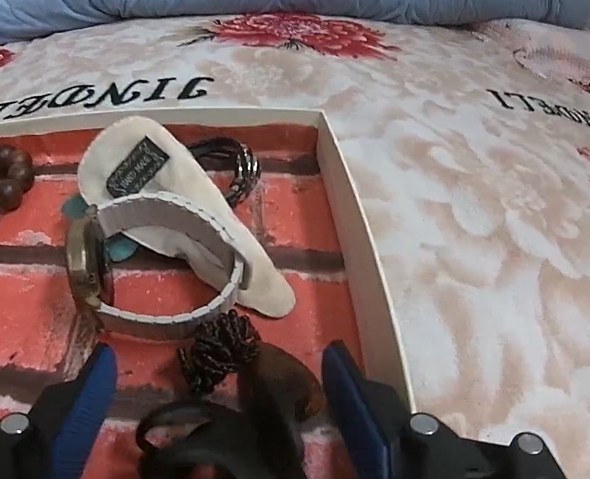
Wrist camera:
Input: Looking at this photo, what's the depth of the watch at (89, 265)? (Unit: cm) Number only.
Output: 12.9
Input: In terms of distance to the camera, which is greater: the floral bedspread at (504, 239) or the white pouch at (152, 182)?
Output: floral bedspread
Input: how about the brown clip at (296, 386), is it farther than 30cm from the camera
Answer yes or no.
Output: no
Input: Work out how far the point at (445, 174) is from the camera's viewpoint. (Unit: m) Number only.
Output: 0.249
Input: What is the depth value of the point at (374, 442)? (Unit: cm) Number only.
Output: 7.8
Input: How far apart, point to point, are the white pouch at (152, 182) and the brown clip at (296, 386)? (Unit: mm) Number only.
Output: 110
